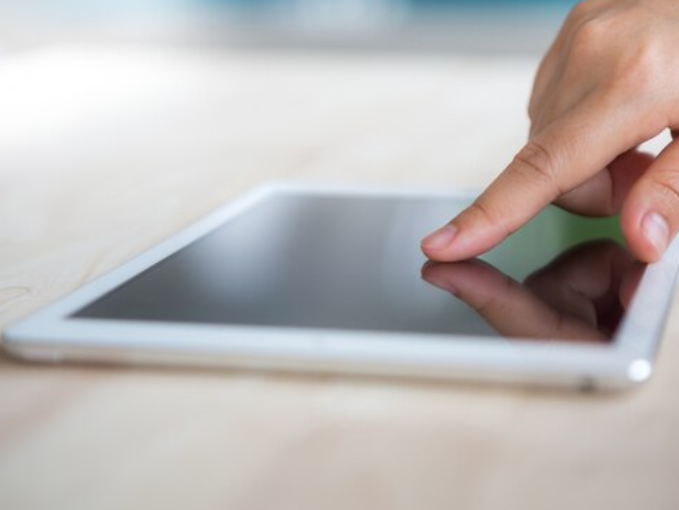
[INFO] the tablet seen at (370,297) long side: 205 millimeters.
